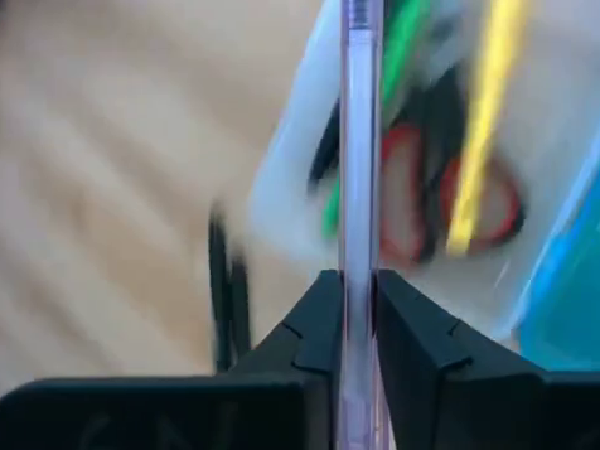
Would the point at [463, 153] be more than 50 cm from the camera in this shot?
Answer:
No.
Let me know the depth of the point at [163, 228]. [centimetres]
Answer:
Depth: 27.2 cm.
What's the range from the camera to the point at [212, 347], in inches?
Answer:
Approximately 9.9 in.
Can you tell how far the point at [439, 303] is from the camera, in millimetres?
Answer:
About 200 mm from the camera.
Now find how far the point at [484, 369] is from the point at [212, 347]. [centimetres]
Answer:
About 21.6 cm, straight-line.
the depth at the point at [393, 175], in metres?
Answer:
Around 0.203 m.
